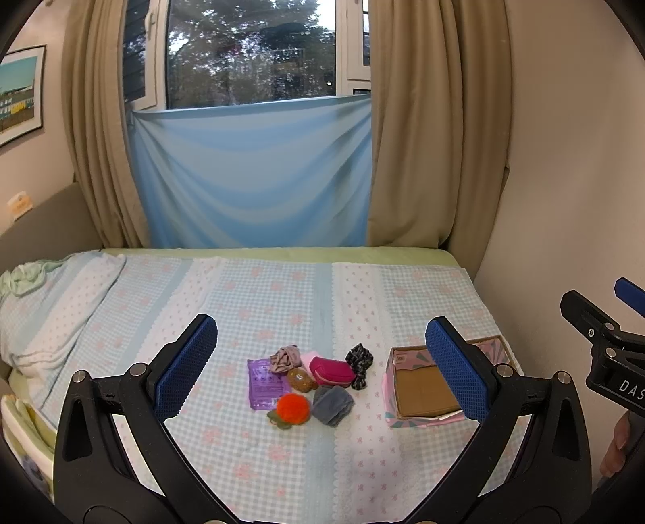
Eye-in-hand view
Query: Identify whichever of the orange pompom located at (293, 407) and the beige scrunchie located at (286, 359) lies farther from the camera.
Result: the beige scrunchie
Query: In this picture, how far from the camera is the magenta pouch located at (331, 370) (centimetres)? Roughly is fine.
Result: 50 centimetres
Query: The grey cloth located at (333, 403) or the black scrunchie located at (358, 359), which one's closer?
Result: the grey cloth
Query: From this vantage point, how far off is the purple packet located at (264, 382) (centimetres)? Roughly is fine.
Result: 54 centimetres
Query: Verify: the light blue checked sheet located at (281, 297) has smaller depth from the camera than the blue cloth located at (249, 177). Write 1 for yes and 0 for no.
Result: 1
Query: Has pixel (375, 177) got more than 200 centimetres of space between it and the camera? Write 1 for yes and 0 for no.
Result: 0
